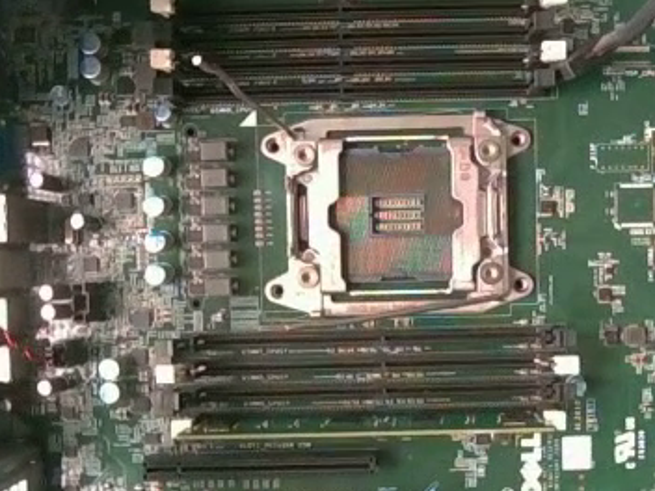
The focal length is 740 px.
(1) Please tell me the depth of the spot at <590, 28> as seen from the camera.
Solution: 27.7 centimetres
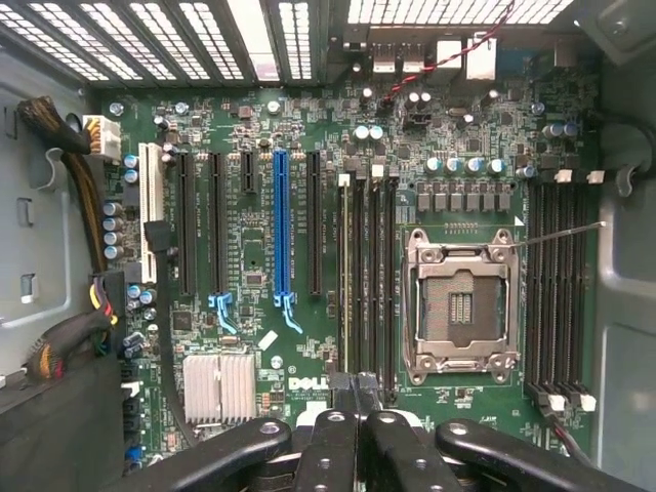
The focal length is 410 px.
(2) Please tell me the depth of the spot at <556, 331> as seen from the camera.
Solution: 26.6 centimetres
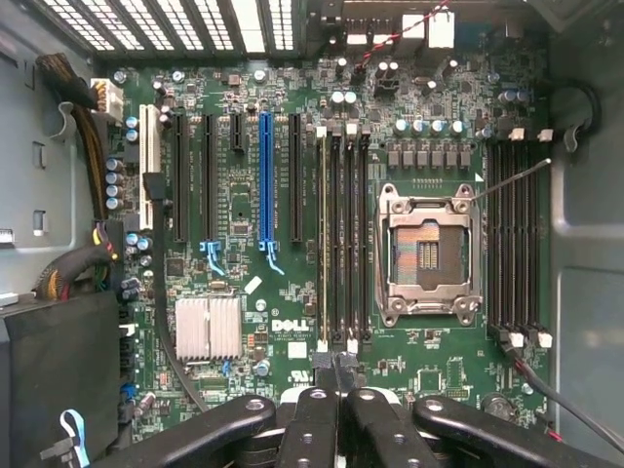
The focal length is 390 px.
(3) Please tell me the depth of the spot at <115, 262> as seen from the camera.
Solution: 26.0 centimetres
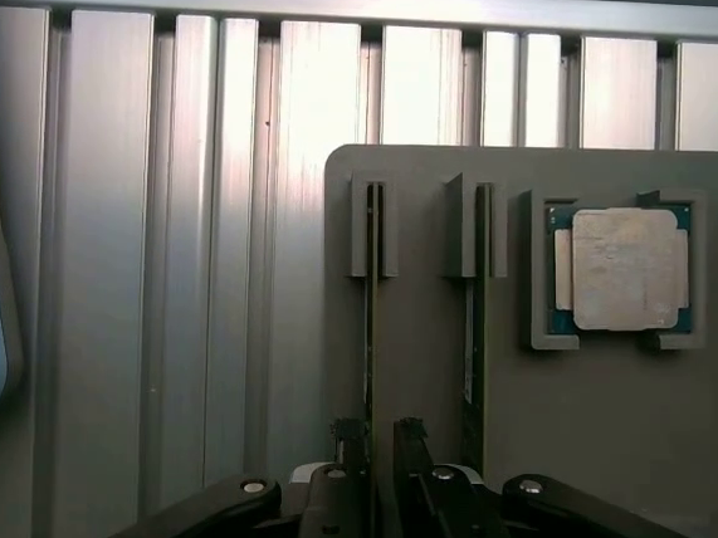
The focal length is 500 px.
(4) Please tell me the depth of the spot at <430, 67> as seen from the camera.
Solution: 19.4 centimetres
